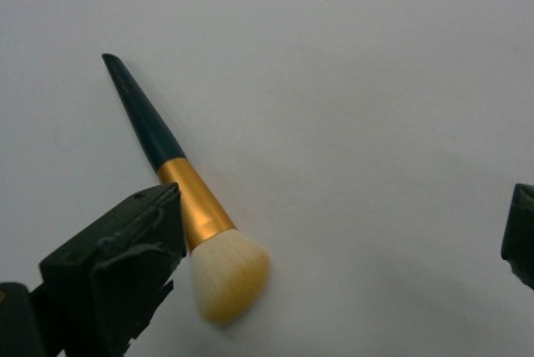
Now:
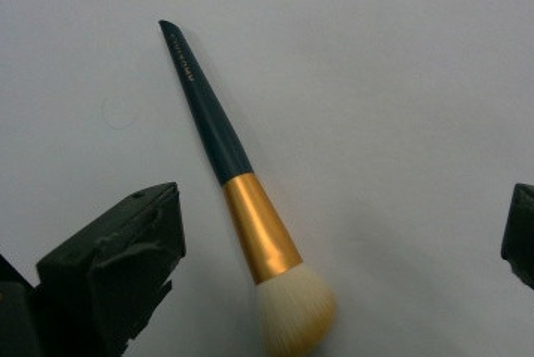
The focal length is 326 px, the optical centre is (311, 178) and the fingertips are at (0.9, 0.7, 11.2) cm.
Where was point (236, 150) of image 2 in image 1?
[168, 141]
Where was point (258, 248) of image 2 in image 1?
[188, 218]
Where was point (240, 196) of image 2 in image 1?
[171, 176]
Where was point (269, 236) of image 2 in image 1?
[198, 206]
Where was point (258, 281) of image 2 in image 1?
[192, 248]
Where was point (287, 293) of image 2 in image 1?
[216, 251]
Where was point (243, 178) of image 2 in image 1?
[174, 162]
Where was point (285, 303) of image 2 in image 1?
[214, 261]
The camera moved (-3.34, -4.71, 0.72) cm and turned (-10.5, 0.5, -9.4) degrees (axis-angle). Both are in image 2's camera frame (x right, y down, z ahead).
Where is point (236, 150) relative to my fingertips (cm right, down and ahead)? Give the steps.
In image 1: (168, 141)
Lens distortion: small
Corrected for the turn = (168, 141) rotated by (10.5, -0.5, 9.4) degrees = (171, 54)
Shift in y = 54 - 150 = -96 px
Pixels from centre = 54 - 178 = -124 px
Depth = (focal length * move down - pixels from centre * move ahead) / shift = (326 * (-4.71) - (-124) * 0.72) / (-96) = (-1535.46 - (-89.28)) / (-96) = -1446.18 / (-96) = 15.1 cm
Right of the camera = (x - centre x) * depth / focal length = (236 - 311) * 15.1 / 326 = -3.5 cm
Down from the camera = (y - centre y) * depth / focal length = (150 - 178) * 15.1 / 326 = -1.3 cm
Offset = (right, down, depth) - fingertips = (-3.5, -1.3, 15.1) - (0.9, 0.7, 11.2) = (-4.4, -2.0, 3.9) cm
Between the fingers? no
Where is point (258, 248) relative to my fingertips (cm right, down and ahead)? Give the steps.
In image 1: (188, 218)
Lens distortion: small
Corrected for the turn = (188, 218) rotated by (10.5, -0.5, 9.4) degrees = (185, 137)
Shift in y = 137 - 248 = -111 px
Pixels from centre = 137 - 178 = -41 px
Depth = (focal length * move down - pixels from centre * move ahead) / shift = (326 * (-4.71) - (-41) * 0.72) / (-111) = (-1535.46 - (-29.52)) / (-111) = -1505.94 / (-111) = 13.6 cm
Right of the camera = (x - centre x) * depth / focal length = (258 - 311) * 13.6 / 326 = -2.2 cm
Down from the camera = (y - centre y) * depth / focal length = (248 - 178) * 13.6 / 326 = 2.9 cm
Offset = (right, down, depth) - fingertips = (-2.2, 2.9, 13.6) - (0.9, 0.7, 11.2) = (-3.1, 2.2, 2.4) cm
Between the fingers? no
